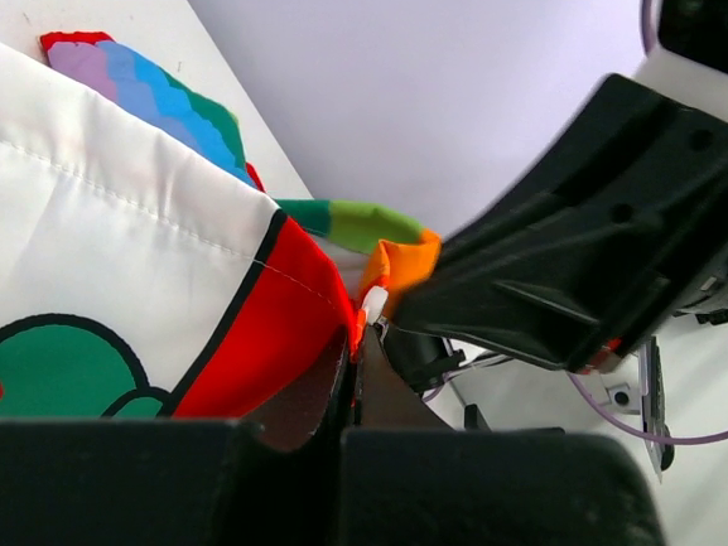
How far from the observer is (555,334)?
183 mm

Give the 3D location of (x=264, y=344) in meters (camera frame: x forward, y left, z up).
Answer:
(0.162, 0.032, -0.023)

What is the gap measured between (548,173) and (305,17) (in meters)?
0.59

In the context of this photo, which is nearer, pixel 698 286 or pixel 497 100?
pixel 698 286

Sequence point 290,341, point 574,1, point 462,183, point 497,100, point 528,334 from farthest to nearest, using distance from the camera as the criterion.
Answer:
point 462,183, point 497,100, point 574,1, point 528,334, point 290,341

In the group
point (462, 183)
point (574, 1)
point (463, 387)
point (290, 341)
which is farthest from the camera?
point (463, 387)

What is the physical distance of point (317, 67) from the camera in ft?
2.26

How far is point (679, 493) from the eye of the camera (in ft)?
3.93

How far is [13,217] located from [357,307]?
11.4 centimetres

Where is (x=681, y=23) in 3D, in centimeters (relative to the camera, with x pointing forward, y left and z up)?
(16.8, -11.1, 8.7)

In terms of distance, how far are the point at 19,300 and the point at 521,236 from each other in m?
0.16

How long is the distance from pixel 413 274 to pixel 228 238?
0.06 meters

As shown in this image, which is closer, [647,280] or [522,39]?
[647,280]

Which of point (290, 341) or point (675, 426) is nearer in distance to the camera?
point (290, 341)

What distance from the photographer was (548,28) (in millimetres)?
625

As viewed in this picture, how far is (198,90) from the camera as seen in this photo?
0.57 metres

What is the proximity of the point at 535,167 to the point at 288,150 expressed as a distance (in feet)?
2.04

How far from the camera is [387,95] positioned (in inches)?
27.42

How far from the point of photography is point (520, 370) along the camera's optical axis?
1066 mm

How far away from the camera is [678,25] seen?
6.70 inches

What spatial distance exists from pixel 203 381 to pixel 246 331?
22 millimetres

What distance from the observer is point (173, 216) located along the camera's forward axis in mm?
170

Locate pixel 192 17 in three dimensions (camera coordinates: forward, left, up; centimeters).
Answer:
(62.6, 21.7, 32.4)
